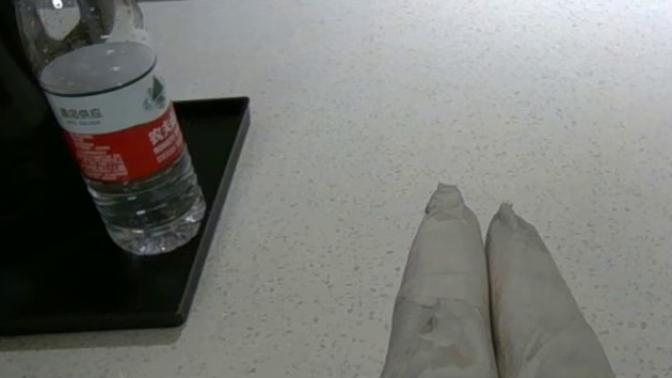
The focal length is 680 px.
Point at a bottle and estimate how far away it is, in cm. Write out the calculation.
Position in the image: (85, 40)
Endpoints: (41, 87), (151, 49)
Size in pixels = √((151 − 41)² + (87 − 49)²) = 116 px
True size ≈ 6.2 cm
Distance = focal length × true size ÷ size in pixels = 680 × 6.2 ÷ 116 = 36.3 cm
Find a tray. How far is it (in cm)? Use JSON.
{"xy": [76, 287], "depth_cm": 40.7}
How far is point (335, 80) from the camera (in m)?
0.570
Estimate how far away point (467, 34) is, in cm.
61.5
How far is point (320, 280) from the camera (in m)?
0.406
